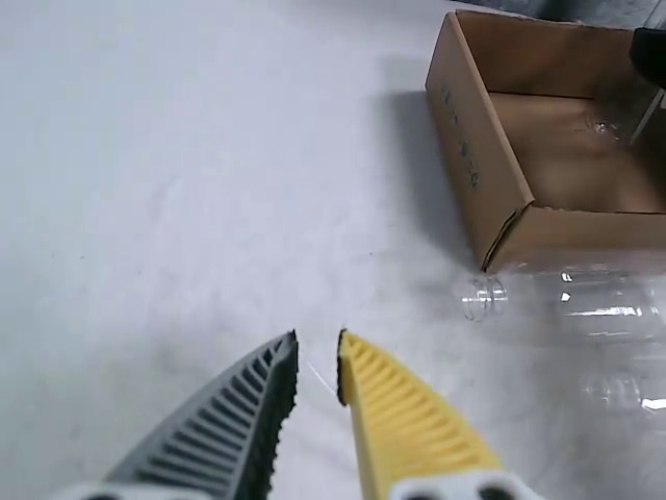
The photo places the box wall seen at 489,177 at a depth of two hundred thirty millimetres.
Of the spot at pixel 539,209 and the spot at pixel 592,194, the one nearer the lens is the spot at pixel 539,209.
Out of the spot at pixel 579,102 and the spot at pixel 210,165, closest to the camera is the spot at pixel 210,165.
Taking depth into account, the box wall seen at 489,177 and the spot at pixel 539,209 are forty-four millimetres apart.
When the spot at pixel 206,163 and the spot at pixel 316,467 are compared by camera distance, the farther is the spot at pixel 206,163.
